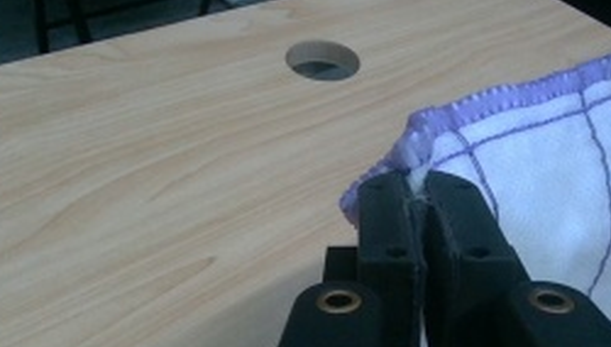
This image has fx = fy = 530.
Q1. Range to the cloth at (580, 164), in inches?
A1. 4.7

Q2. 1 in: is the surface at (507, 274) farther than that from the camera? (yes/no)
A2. yes

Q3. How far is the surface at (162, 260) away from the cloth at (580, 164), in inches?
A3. 6.9

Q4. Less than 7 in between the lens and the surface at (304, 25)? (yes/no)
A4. no

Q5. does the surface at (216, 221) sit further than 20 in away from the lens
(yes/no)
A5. no

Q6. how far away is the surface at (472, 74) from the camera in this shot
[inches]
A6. 14.1

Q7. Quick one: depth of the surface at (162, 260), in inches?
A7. 9.2

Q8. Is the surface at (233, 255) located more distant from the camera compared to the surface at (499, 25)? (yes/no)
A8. no

